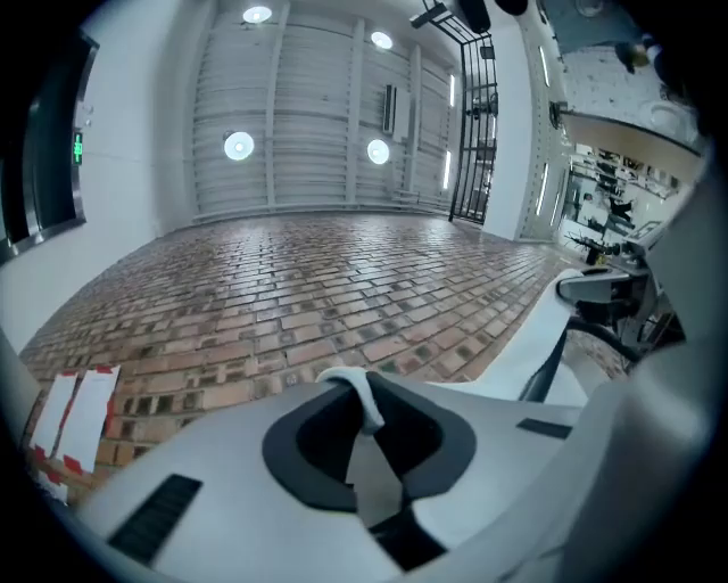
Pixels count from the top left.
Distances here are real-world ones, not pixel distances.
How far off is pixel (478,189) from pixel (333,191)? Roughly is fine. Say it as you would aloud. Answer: Three hundred twenty-nine centimetres
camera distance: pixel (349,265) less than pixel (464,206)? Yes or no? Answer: Yes
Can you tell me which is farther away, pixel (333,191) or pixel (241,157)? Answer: Pixel (333,191)
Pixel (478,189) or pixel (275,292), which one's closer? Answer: Pixel (275,292)
